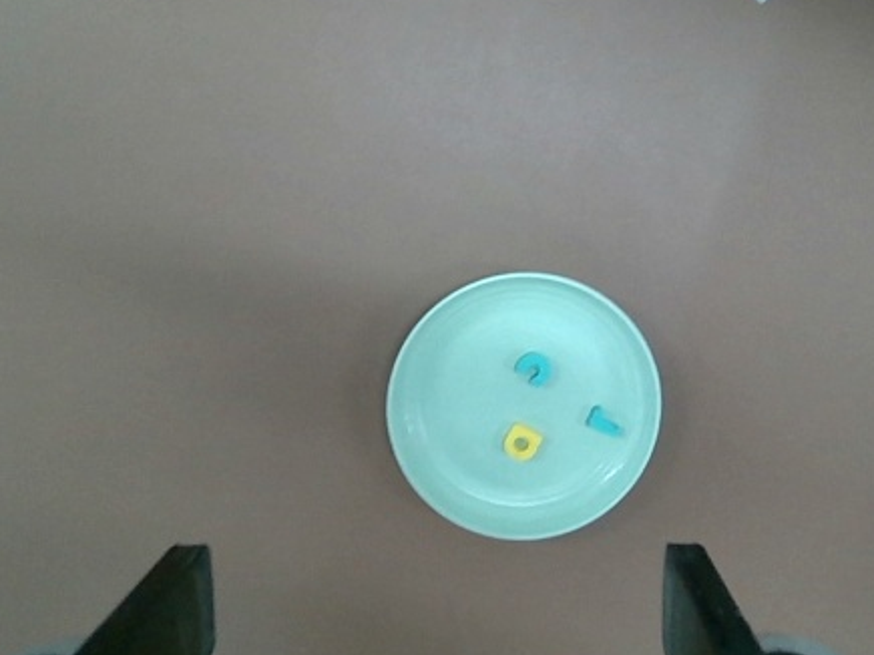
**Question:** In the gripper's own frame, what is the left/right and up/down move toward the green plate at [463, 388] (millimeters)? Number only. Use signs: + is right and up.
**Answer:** -9, -63

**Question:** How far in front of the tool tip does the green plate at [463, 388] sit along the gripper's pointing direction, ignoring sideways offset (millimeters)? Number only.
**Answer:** 407

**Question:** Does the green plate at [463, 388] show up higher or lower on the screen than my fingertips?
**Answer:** higher

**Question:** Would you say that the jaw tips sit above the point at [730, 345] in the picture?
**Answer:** no

